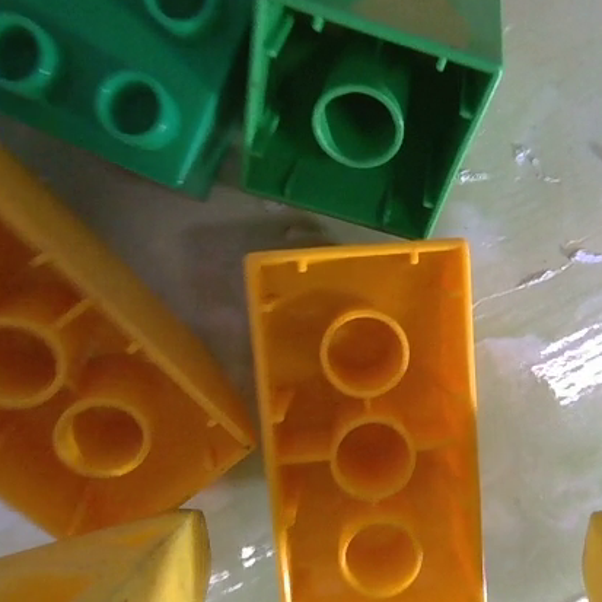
Question: how far to strafe and how far to raise or lower to aim at the upturned orange brick at (368, 451)
Use a full sentence.
Answer: The end effector points straight at the upturned orange brick at (368, 451) after shifting 0.2 in left and 0.4 in up.

